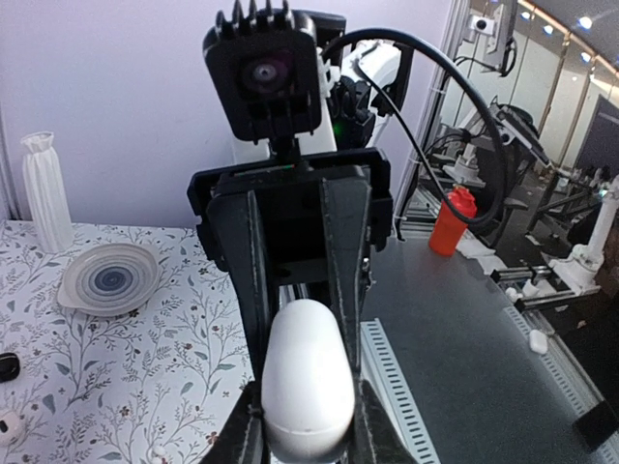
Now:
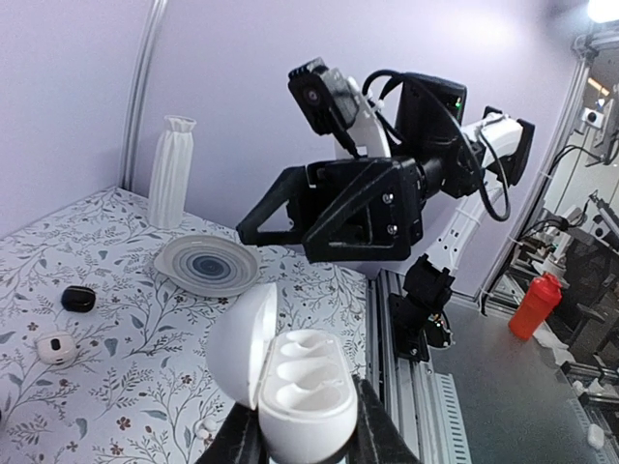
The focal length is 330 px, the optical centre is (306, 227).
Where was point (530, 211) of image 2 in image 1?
[427, 129]
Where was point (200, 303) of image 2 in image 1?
[113, 323]
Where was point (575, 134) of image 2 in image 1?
[465, 44]
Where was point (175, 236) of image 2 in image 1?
[72, 256]
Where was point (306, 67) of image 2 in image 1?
moved
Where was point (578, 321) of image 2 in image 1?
[503, 210]
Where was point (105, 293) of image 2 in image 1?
[26, 348]
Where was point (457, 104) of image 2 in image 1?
moved
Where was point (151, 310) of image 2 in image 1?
[71, 350]
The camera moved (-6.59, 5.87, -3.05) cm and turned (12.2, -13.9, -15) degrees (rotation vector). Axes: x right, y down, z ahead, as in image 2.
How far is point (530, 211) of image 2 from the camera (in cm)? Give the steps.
In image 1: (427, 129)
Lens distortion: too large to triangulate
Estimated depth ≈ 67.8 cm
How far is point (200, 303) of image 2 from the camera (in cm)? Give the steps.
In image 1: (113, 323)
Lens distortion: too large to triangulate
Estimated depth ≈ 51.5 cm
